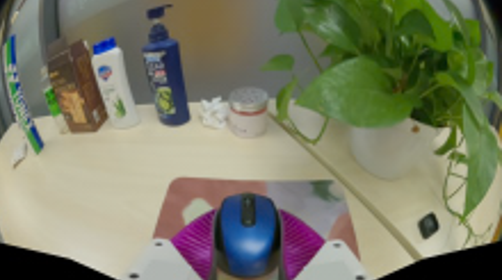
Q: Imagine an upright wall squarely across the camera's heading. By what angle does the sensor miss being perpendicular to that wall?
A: around 50°
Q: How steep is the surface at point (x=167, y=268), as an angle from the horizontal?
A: around 34°
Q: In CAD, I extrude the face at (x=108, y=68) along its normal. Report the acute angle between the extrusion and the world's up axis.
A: around 90°
